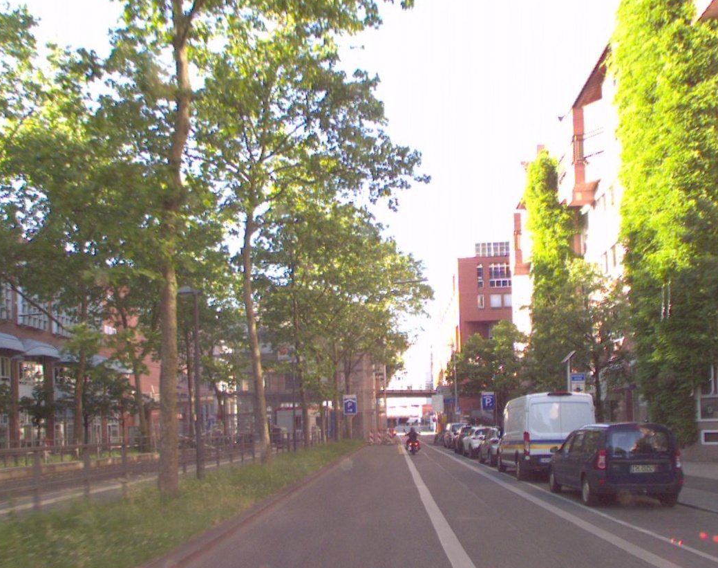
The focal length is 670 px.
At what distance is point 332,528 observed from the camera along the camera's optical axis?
376 inches

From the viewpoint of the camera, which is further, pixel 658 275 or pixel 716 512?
pixel 658 275

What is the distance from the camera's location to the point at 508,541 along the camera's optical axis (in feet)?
27.8

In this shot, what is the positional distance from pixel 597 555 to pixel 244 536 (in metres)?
4.60

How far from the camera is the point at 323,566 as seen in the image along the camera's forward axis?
22.5 ft

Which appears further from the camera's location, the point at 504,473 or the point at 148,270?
the point at 504,473

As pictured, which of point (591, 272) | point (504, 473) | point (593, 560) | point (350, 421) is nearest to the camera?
point (593, 560)

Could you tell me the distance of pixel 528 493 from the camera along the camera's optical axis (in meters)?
14.6

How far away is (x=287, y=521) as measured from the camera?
1037cm

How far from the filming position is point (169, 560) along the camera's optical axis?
673 centimetres

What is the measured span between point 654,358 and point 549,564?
70.2 ft

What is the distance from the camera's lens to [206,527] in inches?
353

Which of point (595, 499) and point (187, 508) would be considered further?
point (595, 499)

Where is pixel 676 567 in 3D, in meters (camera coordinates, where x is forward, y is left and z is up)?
(6.75, -3.33, -2.93)

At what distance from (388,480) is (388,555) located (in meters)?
11.0

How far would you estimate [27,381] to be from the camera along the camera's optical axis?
2109 inches

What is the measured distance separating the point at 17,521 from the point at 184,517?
2.55 metres

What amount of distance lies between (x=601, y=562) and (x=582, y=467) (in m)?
6.00

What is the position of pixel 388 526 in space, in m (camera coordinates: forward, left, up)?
(9.81, -0.44, -3.65)

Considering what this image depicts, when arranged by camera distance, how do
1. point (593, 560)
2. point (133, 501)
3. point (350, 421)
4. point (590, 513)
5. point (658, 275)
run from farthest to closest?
1. point (350, 421)
2. point (658, 275)
3. point (590, 513)
4. point (133, 501)
5. point (593, 560)

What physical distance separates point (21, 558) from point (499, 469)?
1900 centimetres

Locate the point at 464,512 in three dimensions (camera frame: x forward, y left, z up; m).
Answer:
(11.32, -1.86, -3.95)

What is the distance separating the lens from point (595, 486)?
40.0ft
